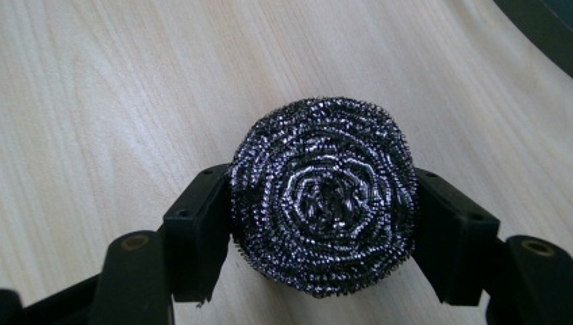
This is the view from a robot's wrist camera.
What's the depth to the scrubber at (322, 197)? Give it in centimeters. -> 6.7 centimeters
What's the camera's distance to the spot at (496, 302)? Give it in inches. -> 2.4 inches
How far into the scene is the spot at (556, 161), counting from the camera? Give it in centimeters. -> 11.7 centimeters
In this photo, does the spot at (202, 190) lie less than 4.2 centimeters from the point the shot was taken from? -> no
